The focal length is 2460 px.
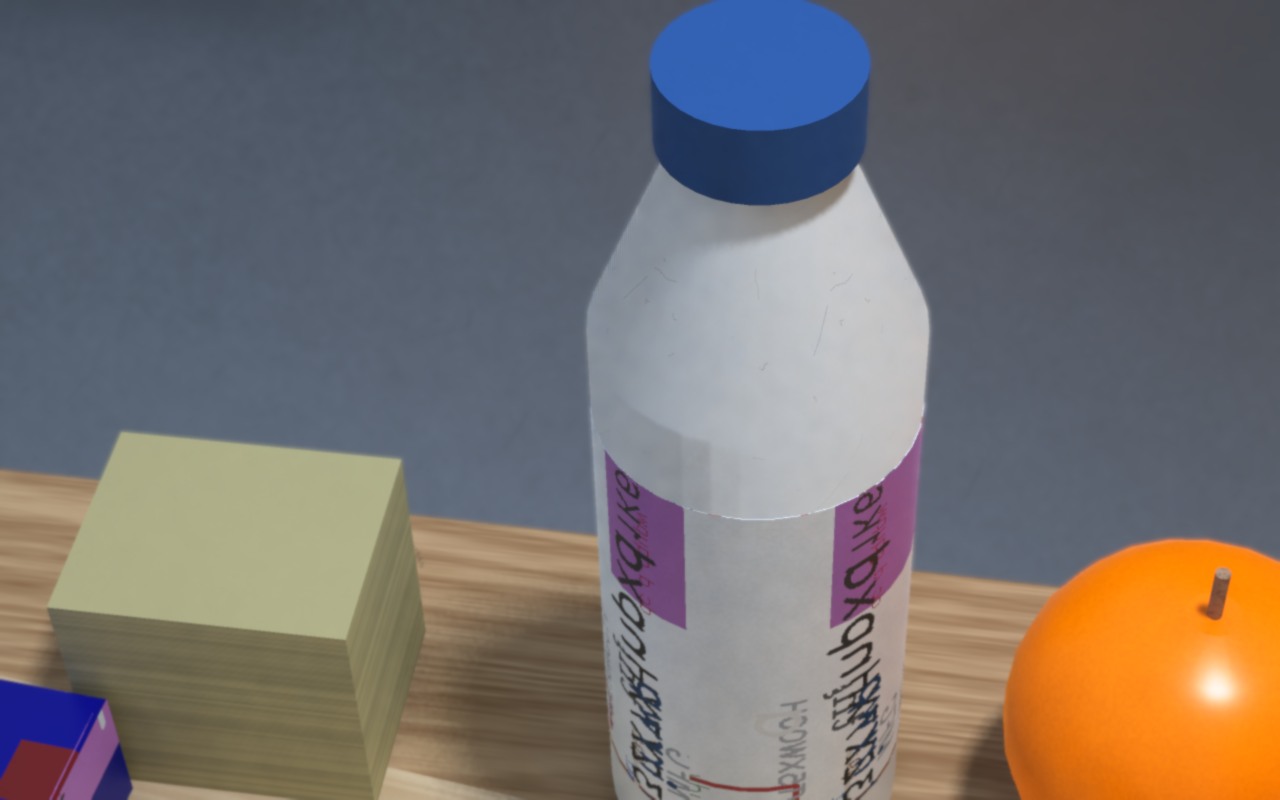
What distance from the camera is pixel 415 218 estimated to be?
1.76 metres

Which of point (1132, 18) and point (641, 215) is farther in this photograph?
point (1132, 18)

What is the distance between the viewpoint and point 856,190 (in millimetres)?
345

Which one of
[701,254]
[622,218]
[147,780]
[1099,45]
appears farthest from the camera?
[1099,45]

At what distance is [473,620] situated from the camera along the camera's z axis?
477mm

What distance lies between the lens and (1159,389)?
63.71 inches

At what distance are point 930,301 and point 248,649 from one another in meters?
1.30

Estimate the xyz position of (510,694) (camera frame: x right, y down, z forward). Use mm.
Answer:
(-24, 56, 464)

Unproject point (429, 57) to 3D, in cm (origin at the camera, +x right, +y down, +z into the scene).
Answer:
(-16.2, -26.4, 189.0)

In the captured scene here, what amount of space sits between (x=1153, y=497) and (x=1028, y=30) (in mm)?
488

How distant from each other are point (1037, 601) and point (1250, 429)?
3.803 ft

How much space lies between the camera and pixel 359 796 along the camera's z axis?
0.44 meters

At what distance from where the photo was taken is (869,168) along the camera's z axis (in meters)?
1.78

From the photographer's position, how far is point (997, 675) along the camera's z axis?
18.26 inches

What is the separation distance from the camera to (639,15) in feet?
6.30

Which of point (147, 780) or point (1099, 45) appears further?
point (1099, 45)

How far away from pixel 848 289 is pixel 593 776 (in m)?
0.14
